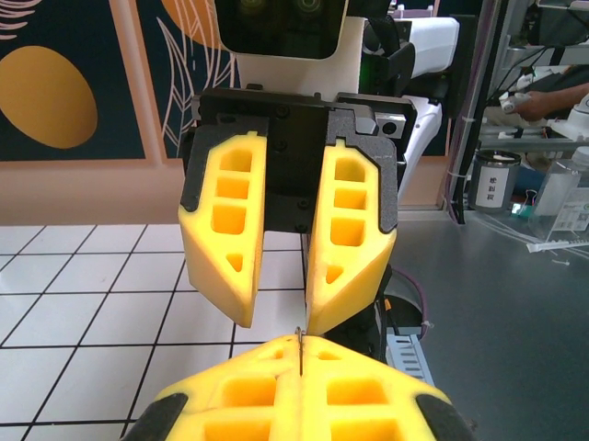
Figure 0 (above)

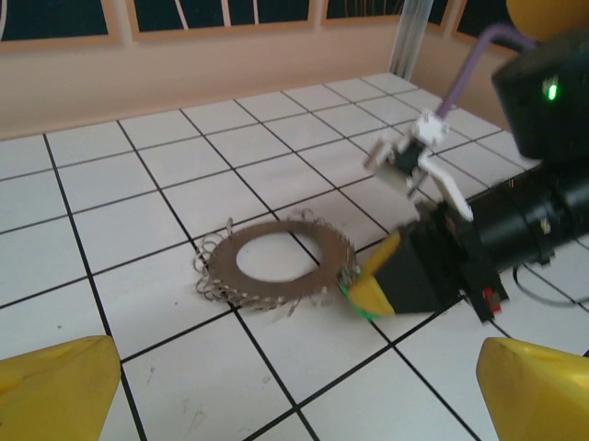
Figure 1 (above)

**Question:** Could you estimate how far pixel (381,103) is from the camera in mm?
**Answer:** 698 mm

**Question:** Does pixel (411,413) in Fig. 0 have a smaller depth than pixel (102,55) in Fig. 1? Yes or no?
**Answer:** yes

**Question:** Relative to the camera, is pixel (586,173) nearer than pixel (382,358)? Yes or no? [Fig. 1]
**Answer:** yes

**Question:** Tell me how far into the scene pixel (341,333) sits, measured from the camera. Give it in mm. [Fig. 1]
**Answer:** 316 mm

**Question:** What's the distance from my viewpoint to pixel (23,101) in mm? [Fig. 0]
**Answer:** 654 mm

